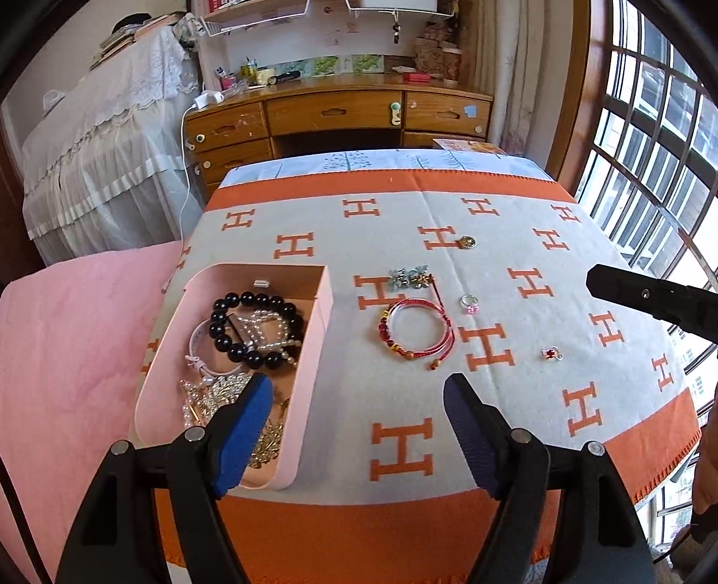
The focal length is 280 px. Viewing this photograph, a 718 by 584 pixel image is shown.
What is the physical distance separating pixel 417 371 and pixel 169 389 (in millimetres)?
213

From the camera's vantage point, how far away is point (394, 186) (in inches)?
16.08

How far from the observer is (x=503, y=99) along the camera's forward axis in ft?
2.522

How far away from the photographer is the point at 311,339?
20.4cm

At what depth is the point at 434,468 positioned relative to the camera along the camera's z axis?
0.170 m

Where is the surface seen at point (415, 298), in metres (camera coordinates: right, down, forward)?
(0.053, 0.006, 0.264)

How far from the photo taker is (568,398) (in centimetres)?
19.1

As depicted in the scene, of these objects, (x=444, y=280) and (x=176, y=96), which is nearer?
(x=444, y=280)

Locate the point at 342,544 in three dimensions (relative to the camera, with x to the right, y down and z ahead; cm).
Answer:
(-1.0, 17.1, 13.5)

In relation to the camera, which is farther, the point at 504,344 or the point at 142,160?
the point at 142,160

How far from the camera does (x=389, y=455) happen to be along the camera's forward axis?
0.179 meters

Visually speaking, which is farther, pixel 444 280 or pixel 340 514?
pixel 444 280

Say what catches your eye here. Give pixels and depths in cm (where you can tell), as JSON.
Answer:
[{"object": "pink-stone ring", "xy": [468, 303]}, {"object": "pink cover", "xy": [67, 361]}, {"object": "pink box", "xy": [311, 361], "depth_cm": 20.5}, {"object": "red cord bracelet", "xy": [419, 333]}, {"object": "wooden desk", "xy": [338, 116], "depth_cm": 88.3}, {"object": "flower clip", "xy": [413, 276], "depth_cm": 27.9}]

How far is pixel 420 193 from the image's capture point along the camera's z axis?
394mm

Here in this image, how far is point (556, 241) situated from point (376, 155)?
13.82 inches

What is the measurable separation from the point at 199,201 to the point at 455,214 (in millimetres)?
1185

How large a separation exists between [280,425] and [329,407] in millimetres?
40

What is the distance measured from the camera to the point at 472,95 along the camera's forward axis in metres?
0.788
